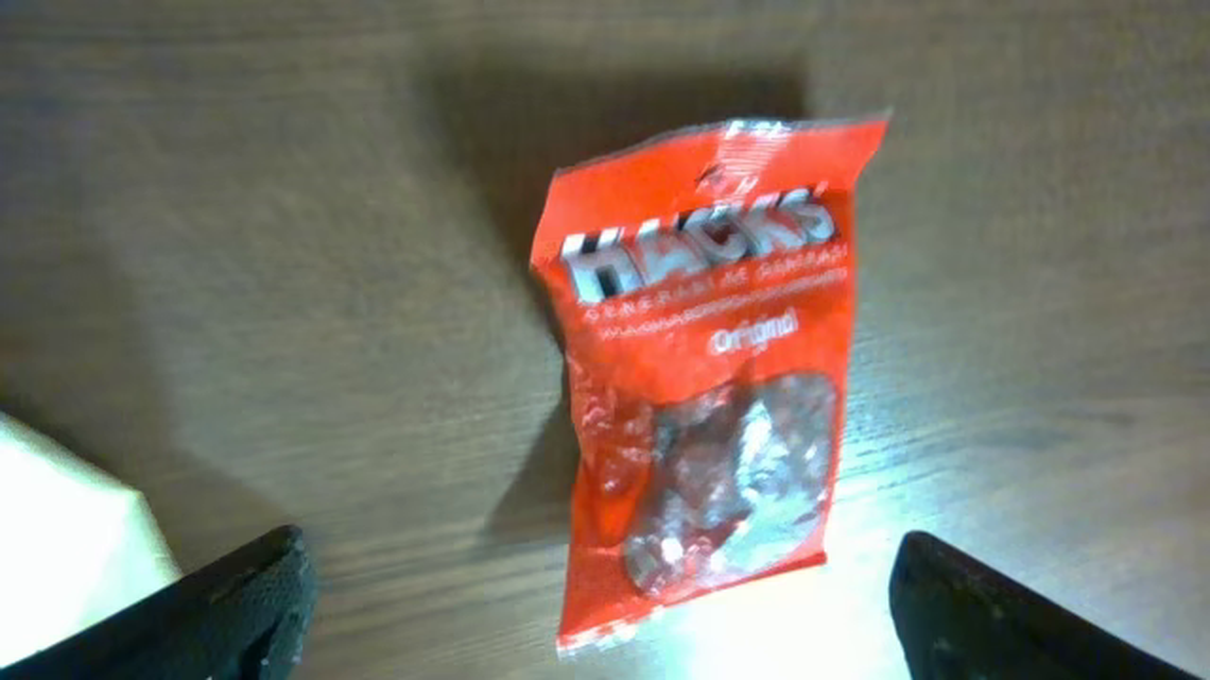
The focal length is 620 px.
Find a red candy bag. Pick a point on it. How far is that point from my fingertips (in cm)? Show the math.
Where the fingertips would meet: at (598, 562), depth ≈ 9.5 cm
Red candy bag: at (694, 257), depth ≈ 16.8 cm
Forward = object depth - fingertip depth = 16.8 - 9.5 = 7.3 cm
Right of the fingertips ≈ 2.6 cm
Down from the fingertips ≈ -5.7 cm
Total distance = √(forward² + right² + down²) = √(7.3² + 2.6² + (-5.7)²) = 9.6 cm
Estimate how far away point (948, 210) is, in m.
0.225
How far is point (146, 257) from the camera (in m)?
0.159
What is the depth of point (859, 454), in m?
0.245
